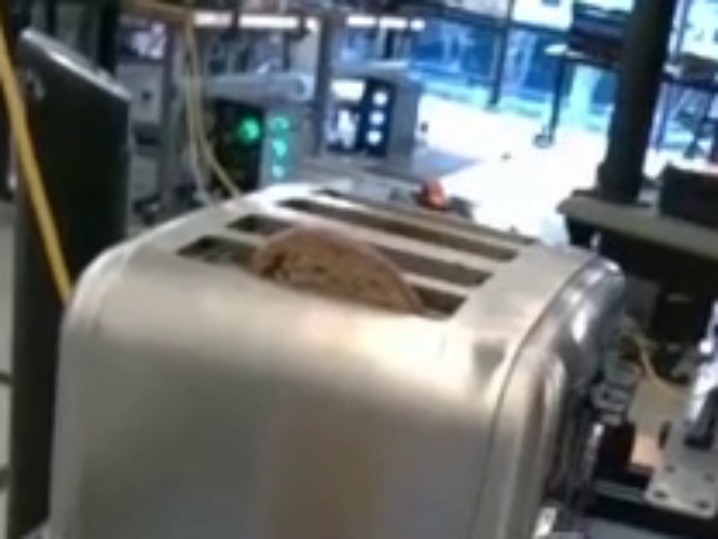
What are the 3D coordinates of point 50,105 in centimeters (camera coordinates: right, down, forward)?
(-37.7, -20.3, 162.1)

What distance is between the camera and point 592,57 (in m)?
4.936

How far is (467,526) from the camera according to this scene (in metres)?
0.524

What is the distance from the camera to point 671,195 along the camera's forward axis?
1.180 m

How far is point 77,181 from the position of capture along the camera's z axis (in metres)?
1.629

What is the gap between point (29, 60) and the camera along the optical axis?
1614mm

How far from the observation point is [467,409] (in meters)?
0.516

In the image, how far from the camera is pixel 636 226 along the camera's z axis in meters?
1.139

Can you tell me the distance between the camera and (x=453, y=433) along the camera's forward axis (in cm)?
51.7

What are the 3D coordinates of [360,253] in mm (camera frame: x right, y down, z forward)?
(3, -7, 573)

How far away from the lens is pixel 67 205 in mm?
1628

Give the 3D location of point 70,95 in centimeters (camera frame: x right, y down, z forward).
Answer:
(-35.3, -21.8, 162.2)
